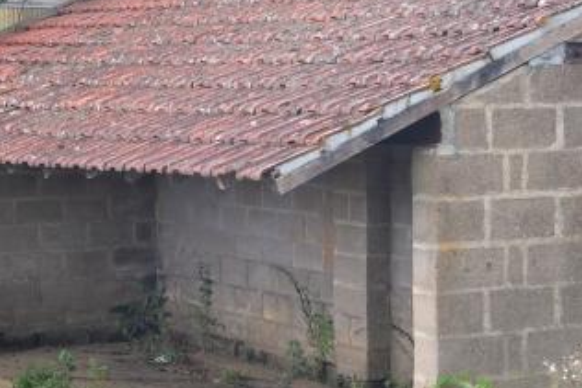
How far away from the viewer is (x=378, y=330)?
10.3m

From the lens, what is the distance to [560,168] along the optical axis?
8.60 metres

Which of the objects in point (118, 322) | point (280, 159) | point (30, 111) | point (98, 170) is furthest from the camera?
point (118, 322)

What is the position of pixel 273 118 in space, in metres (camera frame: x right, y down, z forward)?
(-0.10, -0.41, 8.62)

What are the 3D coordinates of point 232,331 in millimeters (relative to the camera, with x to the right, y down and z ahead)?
(-444, 1057, 12158)

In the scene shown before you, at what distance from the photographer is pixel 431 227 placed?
325 inches

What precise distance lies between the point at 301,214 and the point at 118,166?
2496 millimetres

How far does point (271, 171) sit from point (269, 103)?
4.58ft

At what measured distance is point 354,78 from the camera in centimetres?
870

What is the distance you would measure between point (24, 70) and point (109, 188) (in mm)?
1566

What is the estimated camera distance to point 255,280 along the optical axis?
38.9 ft

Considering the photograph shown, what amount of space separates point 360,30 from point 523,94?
1.63m

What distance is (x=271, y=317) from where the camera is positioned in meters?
11.7

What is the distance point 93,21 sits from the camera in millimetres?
13075

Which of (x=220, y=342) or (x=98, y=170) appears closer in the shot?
(x=98, y=170)

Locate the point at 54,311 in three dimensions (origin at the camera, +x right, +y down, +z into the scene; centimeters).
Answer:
(-198, 98, 1321)

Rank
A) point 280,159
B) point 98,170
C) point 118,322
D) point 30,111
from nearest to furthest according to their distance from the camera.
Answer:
1. point 280,159
2. point 98,170
3. point 30,111
4. point 118,322

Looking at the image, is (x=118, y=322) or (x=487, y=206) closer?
(x=487, y=206)

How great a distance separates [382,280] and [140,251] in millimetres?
3693

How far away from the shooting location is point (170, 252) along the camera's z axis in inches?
522

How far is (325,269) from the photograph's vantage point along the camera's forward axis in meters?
11.0

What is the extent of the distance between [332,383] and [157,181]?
3.28 metres
